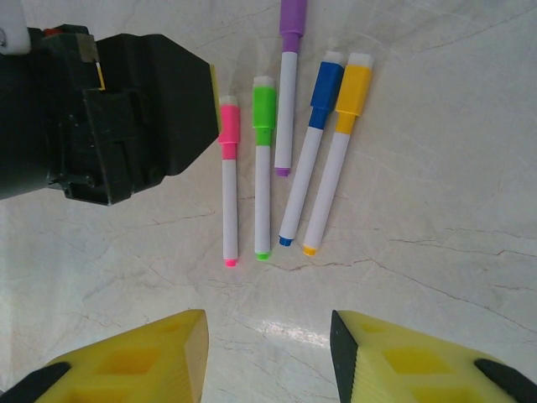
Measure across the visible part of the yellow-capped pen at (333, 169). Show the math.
Actual size: about 11.3 cm
Edge pixels: (312, 255), (363, 54)
Size in pixels = sqrt((363 - 312)^2 + (255 - 54)^2) = 207 px
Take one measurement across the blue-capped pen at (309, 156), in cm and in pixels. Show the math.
Actual size: about 11.3 cm
Edge pixels: (286, 246), (336, 52)
Size in pixels = sqrt((336 - 286)^2 + (246 - 52)^2) = 200 px
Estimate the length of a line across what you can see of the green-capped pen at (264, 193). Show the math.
Actual size: about 11.3 cm
Edge pixels: (264, 76), (264, 259)
Size in pixels = 259 - 76 = 183 px
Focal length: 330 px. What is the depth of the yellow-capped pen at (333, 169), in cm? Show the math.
Distance from the camera = focal length * actual size / size in pixels = 330 * 11.3 / 207 = 18.0 cm
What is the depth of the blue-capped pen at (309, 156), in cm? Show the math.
Distance from the camera = focal length * actual size / size in pixels = 330 * 11.3 / 200 = 18.6 cm
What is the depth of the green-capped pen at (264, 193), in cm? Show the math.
Distance from the camera = focal length * actual size / size in pixels = 330 * 11.3 / 183 = 20.4 cm
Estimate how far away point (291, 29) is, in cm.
18.7
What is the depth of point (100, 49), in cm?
13.2
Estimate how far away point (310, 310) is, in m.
0.206
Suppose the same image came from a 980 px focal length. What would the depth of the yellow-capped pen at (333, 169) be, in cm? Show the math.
Distance from the camera = focal length * actual size / size in pixels = 980 * 11.3 / 207 = 53.5 cm
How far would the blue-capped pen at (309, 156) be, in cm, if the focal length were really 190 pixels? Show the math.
Distance from the camera = focal length * actual size / size in pixels = 190 * 11.3 / 200 = 10.7 cm
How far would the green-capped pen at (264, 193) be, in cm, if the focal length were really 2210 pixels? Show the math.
Distance from the camera = focal length * actual size / size in pixels = 2210 * 11.3 / 183 = 136.5 cm
